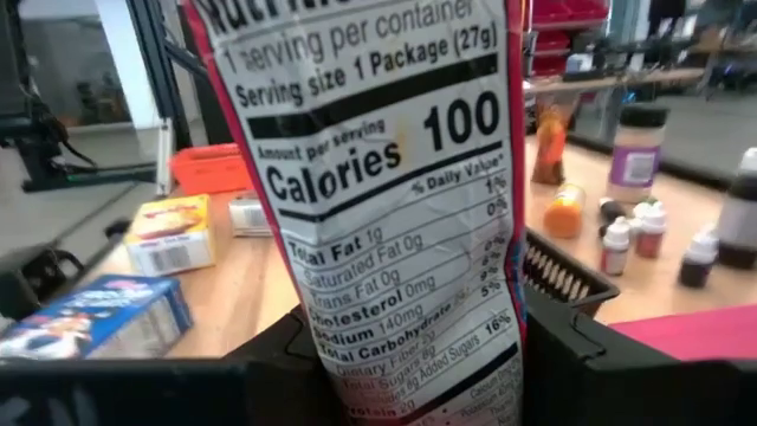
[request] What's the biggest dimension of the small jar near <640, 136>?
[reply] Roughly 109 mm.
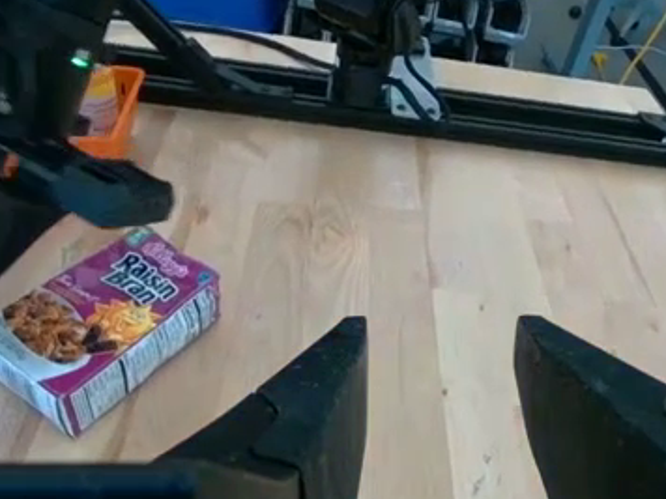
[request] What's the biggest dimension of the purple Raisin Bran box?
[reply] Roughly 118 mm.
